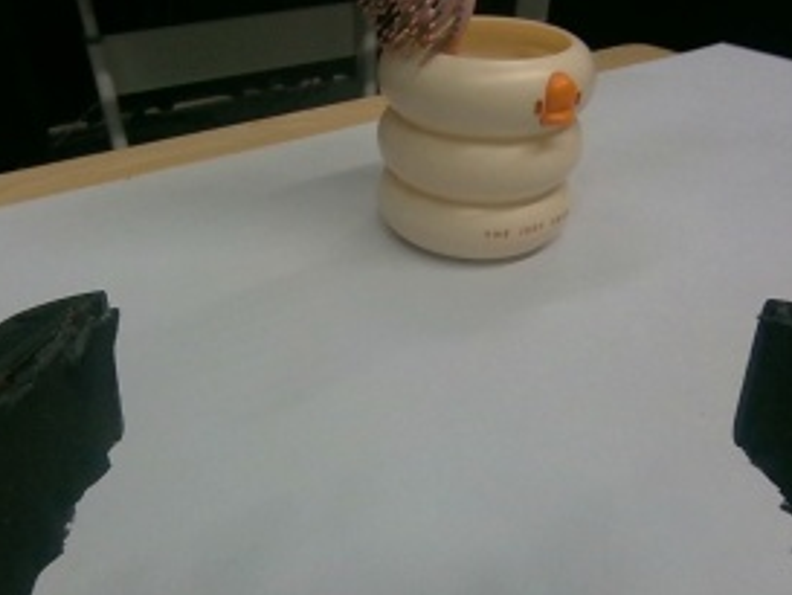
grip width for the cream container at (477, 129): 9.7 cm.
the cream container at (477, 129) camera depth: 27.4 cm.
